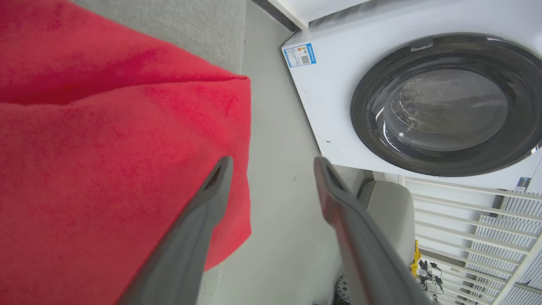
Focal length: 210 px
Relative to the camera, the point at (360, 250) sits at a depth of 6 cm.
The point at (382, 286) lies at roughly 6 cm from the camera.
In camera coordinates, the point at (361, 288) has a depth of 6 cm.
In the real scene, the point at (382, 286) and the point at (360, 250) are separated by 1 cm, point to point.
